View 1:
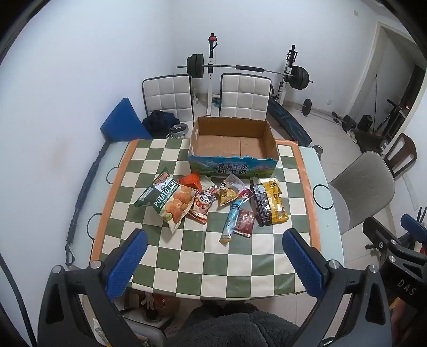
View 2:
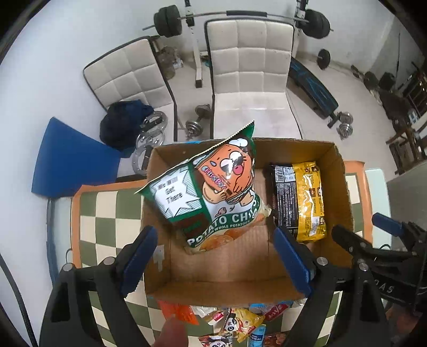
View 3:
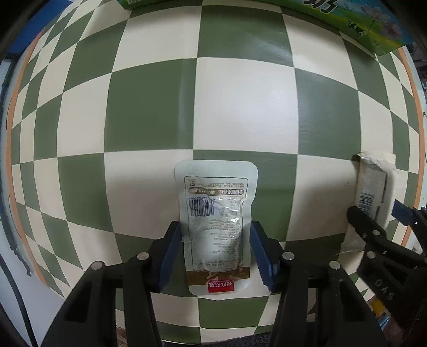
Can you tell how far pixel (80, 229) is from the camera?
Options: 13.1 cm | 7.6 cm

13.1 cm

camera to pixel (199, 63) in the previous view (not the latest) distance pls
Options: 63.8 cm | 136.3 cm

136.3 cm

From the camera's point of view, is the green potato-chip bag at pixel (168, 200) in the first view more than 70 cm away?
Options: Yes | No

No

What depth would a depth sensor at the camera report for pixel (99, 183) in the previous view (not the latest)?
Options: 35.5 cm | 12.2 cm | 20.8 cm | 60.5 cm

60.5 cm

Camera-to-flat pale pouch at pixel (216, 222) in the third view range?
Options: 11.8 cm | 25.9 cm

11.8 cm

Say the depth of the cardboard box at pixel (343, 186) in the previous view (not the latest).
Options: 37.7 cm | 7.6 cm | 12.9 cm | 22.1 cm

22.1 cm

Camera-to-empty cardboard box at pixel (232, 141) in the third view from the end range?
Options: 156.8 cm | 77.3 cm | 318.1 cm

77.3 cm

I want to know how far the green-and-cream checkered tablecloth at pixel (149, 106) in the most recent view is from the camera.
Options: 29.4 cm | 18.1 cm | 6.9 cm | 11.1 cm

11.1 cm

